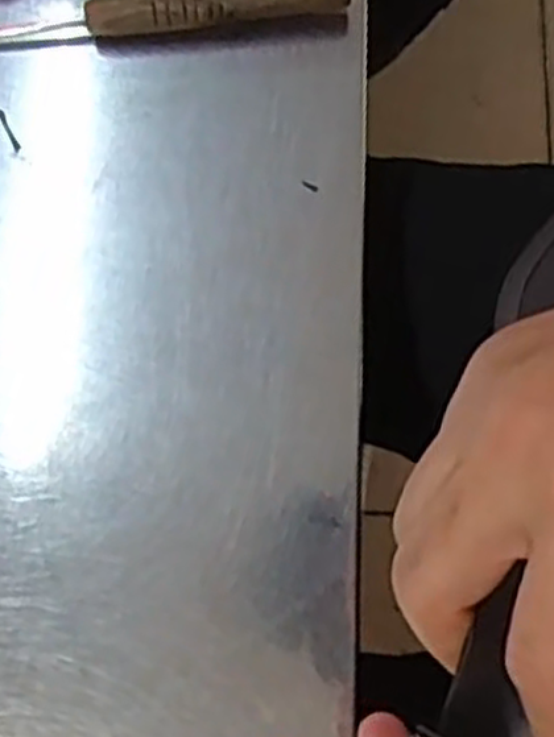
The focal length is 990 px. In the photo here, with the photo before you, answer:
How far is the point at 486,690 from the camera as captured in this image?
0.844 feet

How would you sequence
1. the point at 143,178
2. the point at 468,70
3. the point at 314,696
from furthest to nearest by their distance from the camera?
the point at 468,70, the point at 143,178, the point at 314,696

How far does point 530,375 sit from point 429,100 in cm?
111.6

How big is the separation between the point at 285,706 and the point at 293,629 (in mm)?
23

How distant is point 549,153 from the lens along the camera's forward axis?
127.2cm

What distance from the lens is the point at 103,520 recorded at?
0.339m

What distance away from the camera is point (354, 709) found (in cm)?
32.0

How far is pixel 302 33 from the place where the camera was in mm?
390

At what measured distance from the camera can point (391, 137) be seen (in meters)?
1.234

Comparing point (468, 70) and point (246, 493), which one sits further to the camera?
point (468, 70)

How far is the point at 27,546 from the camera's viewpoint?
338mm

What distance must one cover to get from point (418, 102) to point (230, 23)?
3.083 ft

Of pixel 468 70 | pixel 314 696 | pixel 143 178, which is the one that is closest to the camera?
pixel 314 696

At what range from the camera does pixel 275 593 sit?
1.079 ft

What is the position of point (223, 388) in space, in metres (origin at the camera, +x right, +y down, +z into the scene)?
(-0.018, 0.006, 0.347)

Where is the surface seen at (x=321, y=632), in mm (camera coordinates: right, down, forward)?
(14, 83, 325)

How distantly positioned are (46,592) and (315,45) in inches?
8.91

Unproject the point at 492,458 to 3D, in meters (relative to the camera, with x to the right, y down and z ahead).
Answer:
(0.048, 0.020, 0.223)

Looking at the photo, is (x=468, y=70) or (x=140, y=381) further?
(x=468, y=70)

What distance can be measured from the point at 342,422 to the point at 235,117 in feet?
0.410

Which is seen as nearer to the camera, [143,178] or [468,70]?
[143,178]

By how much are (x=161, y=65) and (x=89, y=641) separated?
212 millimetres

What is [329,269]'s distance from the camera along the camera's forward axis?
0.356 m
